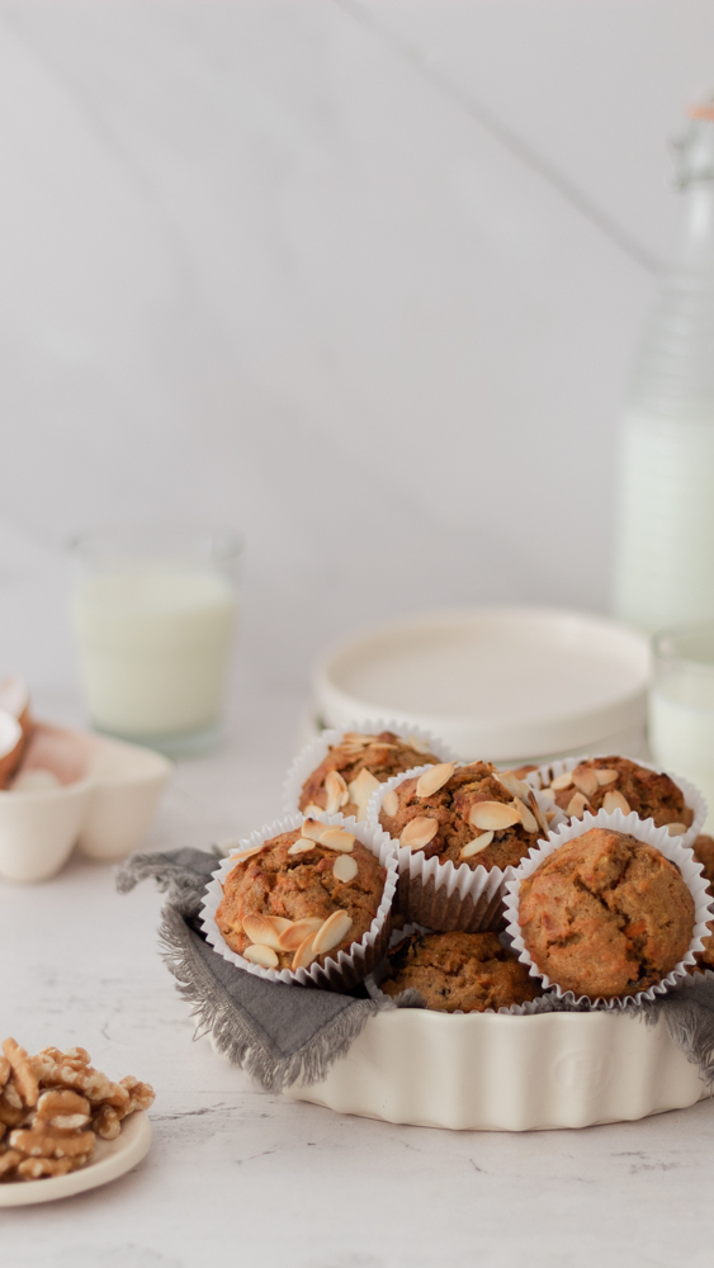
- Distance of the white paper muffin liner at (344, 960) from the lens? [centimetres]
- 67.3 centimeters
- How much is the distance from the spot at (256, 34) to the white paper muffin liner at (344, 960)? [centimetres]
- 52.7 centimeters
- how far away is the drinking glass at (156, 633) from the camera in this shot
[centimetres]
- 98.4 centimeters
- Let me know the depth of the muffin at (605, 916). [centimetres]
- 65.9 centimeters
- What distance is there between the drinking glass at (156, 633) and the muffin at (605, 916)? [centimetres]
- 38.2 centimeters
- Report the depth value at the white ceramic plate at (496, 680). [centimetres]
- 96.5 centimeters
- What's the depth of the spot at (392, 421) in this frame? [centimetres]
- 106.9 centimeters
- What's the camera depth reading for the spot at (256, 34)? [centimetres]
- 100.4 centimeters
